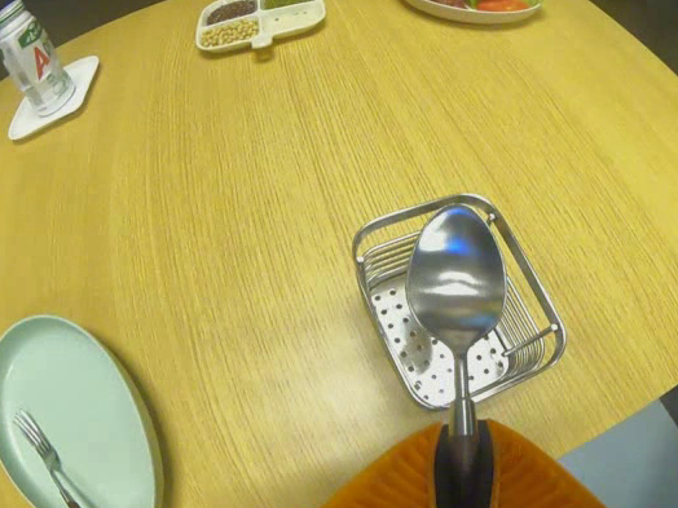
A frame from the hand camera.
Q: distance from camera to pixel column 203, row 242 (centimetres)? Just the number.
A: 31.5
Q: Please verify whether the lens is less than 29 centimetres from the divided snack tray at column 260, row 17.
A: no
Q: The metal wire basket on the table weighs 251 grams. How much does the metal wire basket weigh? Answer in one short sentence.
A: The metal wire basket weighs 251 grams.
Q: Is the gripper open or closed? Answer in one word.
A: Closed
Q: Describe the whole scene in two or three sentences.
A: A gripper with orange fingers holds a metal spoon over a wire basket with a perforated base on a light wooden table. A pale green plate with a fork on it is at the lower left, and a can stands on a white coaster at the upper left. Along the far edge are a white divided tray with small items in its compartments and part of a plate with red and green items.
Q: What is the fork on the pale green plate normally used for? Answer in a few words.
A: Picking up food to eat
